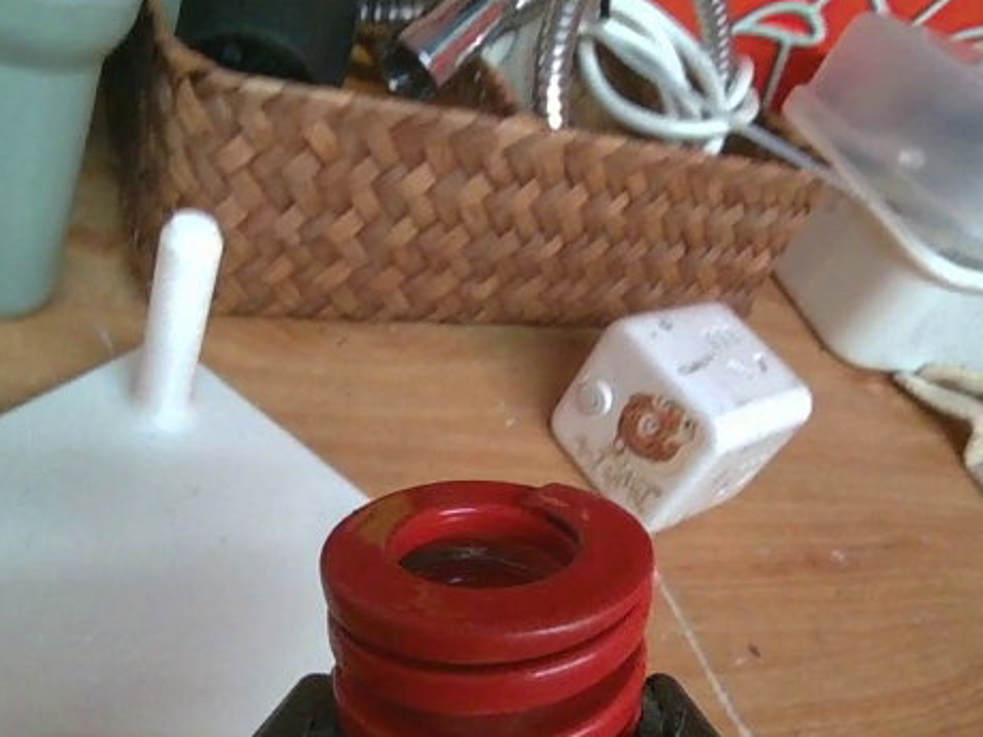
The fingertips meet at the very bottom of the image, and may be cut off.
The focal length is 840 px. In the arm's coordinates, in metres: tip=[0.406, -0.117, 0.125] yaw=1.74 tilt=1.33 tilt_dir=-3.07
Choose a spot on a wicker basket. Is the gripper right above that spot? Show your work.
Wicker basket: pixel (364, 208)
Spot straight below the gripper: (490, 715)
Offset right in the image ~ -0.027 m
Offset up in the image ~ 0.189 m
Image right, in the arm's axes = (cos(yaw), sin(yaw)) = (cos(1.74), sin(1.74)) = (-0.168, 0.986)
Image up, in the arm's axes = (-sin(yaw), cos(yaw)) = (-0.986, -0.168)
Move = offset right * image right + offset up * image up = -0.027 * (-0.168, 0.986) + 0.189 * (-0.986, -0.168) = (-0.182, -0.058) m
New position = tip + move = (0.406, -0.117) + (-0.182, -0.058) = (0.224, -0.175) m
Distance to move = sqrt((-0.182)**2 + (-0.058)**2) = 0.191 m
Lined up (within 0.02 m)? 0.191 >= 0.02, so no
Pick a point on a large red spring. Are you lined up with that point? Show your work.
Large red spring: pixel (486, 603)
Spot straight below the gripper: (490, 715)
Offset right in the image ~ -0.013 m
Offset up in the image ~ -0.010 m, after correcting for the viewing angle (in raw pixels, the point is above the landing spot)
Image right, in the arm's axes = (cos(yaw), sin(yaw)) = (cos(1.74), sin(1.74)) = (-0.168, 0.986)
Image up, in the arm's axes = (-sin(yaw), cos(yaw)) = (-0.986, -0.168)
Move = offset right * image right + offset up * image up = -0.013 * (-0.168, 0.986) + (-0.010) * (-0.986, -0.168) = (0.012, -0.011) m
New position = tip + move = (0.406, -0.117) + (0.012, -0.011) = (0.418, -0.128) m
Distance to move = sqrt(0.012**2 + (-0.011)**2) = 0.016 m
Lined up (within 0.02 m)? 0.016 < 0.02, so yes
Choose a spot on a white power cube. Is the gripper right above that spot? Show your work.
White power cube: pixel (680, 406)
Spot straight below the gripper: (490, 715)
Offset right in the image ~ 0.081 m
Offset up in the image ~ 0.146 m
Image right, in the arm's axes = (cos(yaw), sin(yaw)) = (cos(1.74), sin(1.74)) = (-0.168, 0.986)
Image up, in the arm's axes = (-sin(yaw), cos(yaw)) = (-0.986, -0.168)
Move = offset right * image right + offset up * image up = 0.081 * (-0.168, 0.986) + 0.146 * (-0.986, -0.168) = (-0.158, 0.055) m
New position = tip + move = (0.406, -0.117) + (-0.158, 0.055) = (0.248, -0.062) m
Distance to move = sqrt((-0.158)**2 + 0.055**2) = 0.167 m
Lined up (within 0.02 m)? 0.167 >= 0.02, so no
